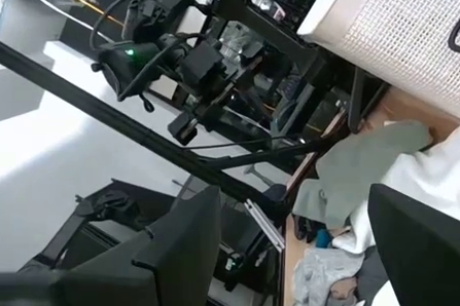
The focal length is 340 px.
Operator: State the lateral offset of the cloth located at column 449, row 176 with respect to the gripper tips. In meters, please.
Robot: right 0.182 meters
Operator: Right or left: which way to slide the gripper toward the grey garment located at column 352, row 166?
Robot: right
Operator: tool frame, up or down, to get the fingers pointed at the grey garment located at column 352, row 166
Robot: down
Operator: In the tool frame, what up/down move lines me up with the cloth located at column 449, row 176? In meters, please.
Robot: down 0.105 meters
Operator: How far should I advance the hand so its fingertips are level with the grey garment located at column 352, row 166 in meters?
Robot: 0.396 meters
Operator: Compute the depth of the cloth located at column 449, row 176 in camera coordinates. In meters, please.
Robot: 0.359 meters
